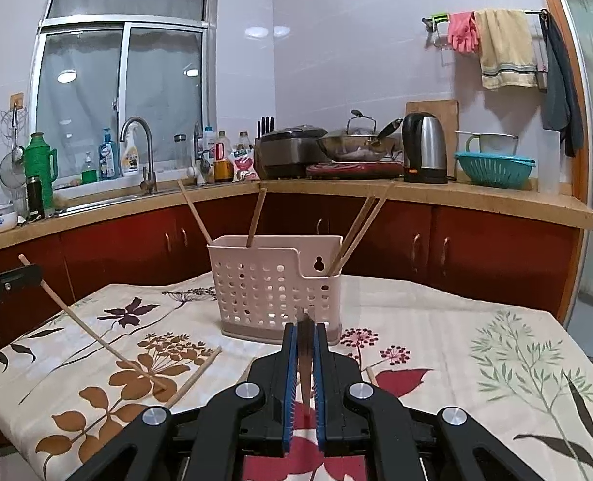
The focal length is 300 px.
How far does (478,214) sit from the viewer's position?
60.2 centimetres

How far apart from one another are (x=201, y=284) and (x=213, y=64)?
148.0 centimetres

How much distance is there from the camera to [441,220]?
2.223ft

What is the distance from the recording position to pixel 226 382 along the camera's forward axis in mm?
334

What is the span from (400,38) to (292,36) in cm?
79.7

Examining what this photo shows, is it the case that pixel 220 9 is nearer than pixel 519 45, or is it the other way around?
pixel 519 45

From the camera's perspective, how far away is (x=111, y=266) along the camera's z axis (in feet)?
2.726

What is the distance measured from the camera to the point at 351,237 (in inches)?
13.50

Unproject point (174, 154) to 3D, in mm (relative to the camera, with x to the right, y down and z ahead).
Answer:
(-701, -499, 1570)

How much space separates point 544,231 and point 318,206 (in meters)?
0.692

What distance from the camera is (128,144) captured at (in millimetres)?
1325

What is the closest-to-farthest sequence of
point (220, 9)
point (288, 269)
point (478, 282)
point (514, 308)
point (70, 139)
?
point (288, 269), point (514, 308), point (478, 282), point (70, 139), point (220, 9)

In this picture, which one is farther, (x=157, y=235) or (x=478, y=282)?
(x=157, y=235)

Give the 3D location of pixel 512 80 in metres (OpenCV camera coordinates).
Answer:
(0.765, -0.594, 0.748)

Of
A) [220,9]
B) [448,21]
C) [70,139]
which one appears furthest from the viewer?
[220,9]

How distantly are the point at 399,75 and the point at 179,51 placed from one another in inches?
53.46

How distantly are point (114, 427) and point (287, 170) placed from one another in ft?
3.808

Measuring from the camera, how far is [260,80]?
175.3 cm

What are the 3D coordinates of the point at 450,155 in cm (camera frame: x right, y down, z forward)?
(62.0, -35.5, 106.4)

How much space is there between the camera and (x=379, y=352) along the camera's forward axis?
37.7cm

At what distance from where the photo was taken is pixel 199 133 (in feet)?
4.871

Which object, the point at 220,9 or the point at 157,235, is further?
the point at 220,9

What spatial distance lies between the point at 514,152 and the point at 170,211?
1301 mm
